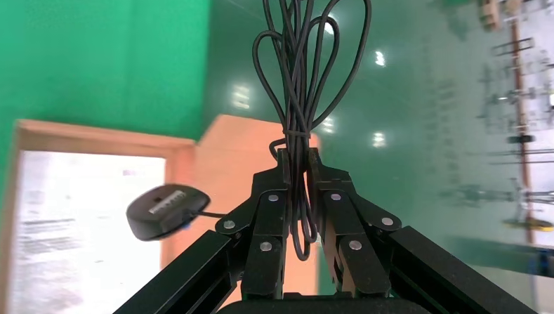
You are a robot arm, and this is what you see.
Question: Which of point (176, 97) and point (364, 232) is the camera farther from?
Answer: point (176, 97)

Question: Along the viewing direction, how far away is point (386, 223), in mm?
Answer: around 101 millimetres

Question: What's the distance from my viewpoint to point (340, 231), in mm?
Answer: around 95 millimetres

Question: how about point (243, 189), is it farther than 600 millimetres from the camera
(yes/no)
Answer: no

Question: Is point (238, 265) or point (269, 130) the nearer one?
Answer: point (238, 265)

